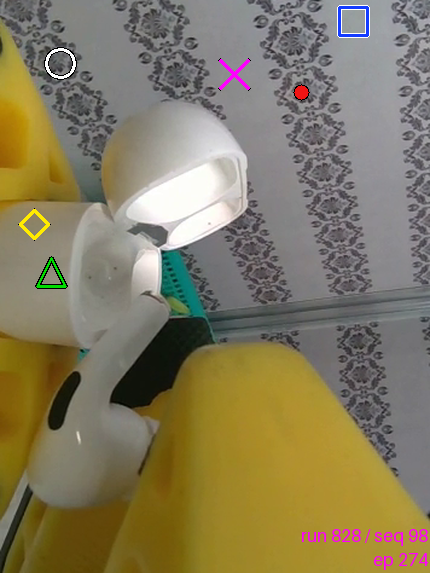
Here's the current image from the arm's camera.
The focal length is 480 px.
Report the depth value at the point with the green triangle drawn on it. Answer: 6.0cm
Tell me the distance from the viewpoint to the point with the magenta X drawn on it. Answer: 52.4cm
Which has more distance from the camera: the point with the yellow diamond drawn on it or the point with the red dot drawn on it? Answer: the point with the red dot drawn on it
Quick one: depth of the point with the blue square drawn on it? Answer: 46.6cm
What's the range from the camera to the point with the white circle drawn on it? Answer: 53.5cm
